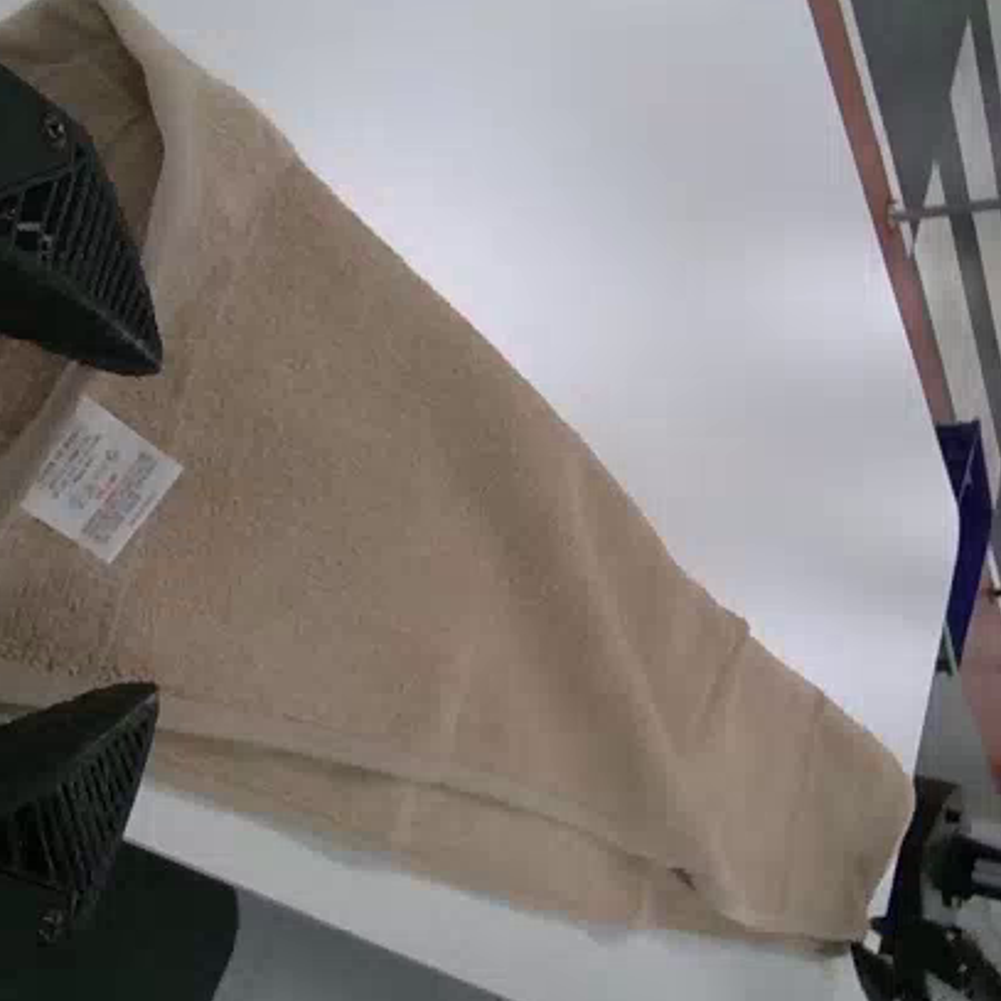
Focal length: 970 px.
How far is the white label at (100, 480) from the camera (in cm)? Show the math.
Real size: about 3.1 cm
Edge pixels: (64, 535), (133, 431)
Size in the image = sqrt((133 - 64)^2 + (535 - 431)^2) = 125 px
Distance from the camera = focal length * real size / size in the image = 970 * 3.1 / 125 = 24.1 cm
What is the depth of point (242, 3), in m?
0.267
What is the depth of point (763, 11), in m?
0.551
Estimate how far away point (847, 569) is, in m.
0.723
